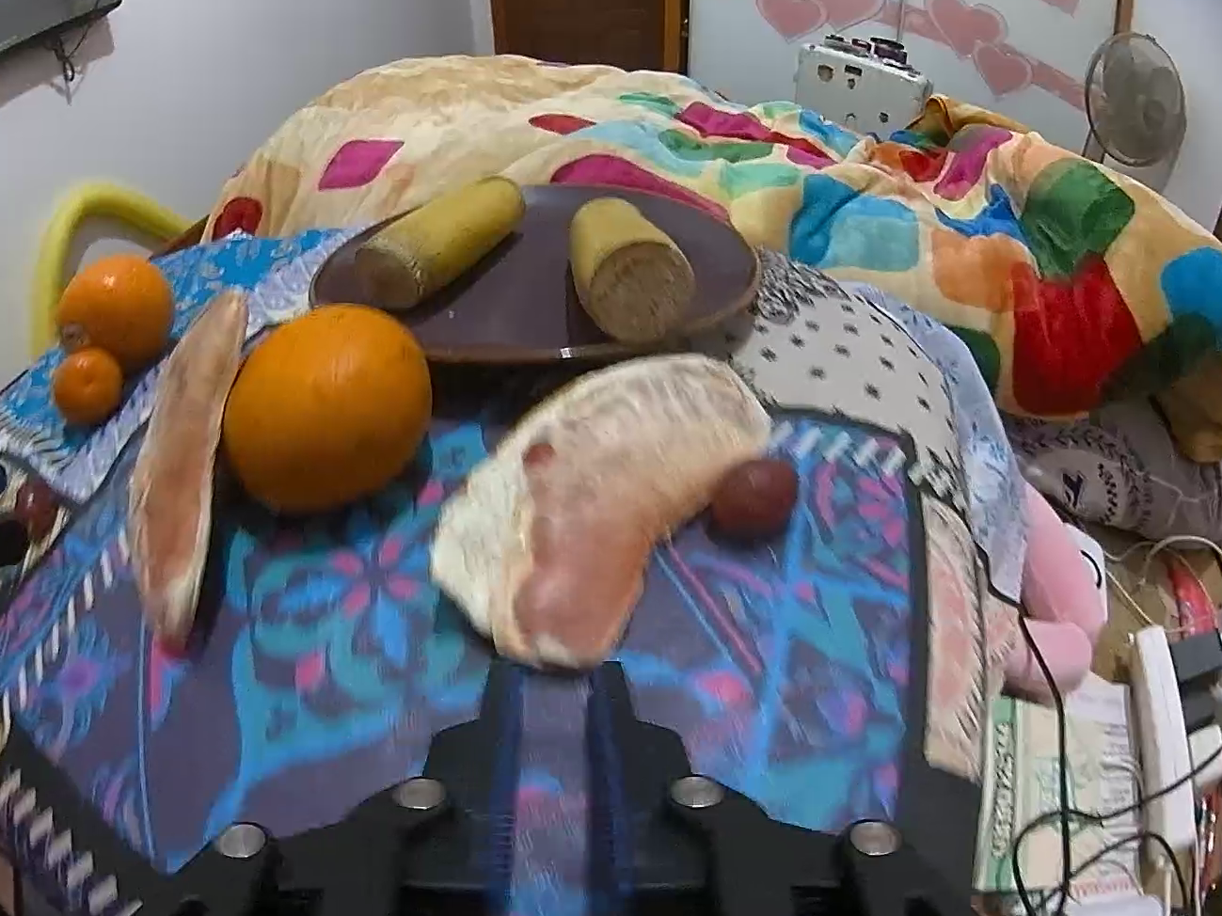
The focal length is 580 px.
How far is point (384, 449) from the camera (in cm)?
14.3
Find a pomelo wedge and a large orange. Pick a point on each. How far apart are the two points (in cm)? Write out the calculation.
Pomelo wedge: pixel (592, 511), depth ≈ 13.9 cm
Large orange: pixel (327, 408), depth ≈ 13.2 cm
Offset in the image plane ≈ 6.9 cm
Depth offset = 13.9 − 13.2 = 0.7 cm
Total distance = √(offset in the image plane² + depth offset²) = √(6.9² + 0.7²) = 6.9 cm
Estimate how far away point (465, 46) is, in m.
1.912
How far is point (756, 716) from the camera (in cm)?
11.9
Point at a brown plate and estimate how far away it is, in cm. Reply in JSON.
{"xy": [508, 294], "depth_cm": 22.9}
